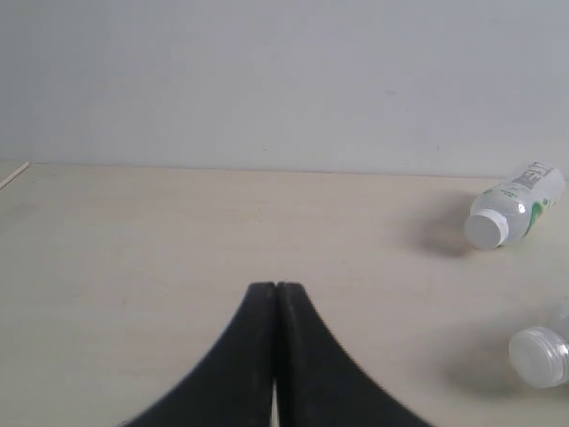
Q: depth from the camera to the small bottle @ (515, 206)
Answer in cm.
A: 50.5 centimetres
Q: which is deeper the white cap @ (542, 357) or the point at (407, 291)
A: the point at (407, 291)
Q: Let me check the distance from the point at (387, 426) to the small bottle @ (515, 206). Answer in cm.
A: 50.0 centimetres
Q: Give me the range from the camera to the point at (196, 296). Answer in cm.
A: 44.9 centimetres
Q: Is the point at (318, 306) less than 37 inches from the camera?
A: yep
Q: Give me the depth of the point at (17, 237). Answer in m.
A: 0.527 metres
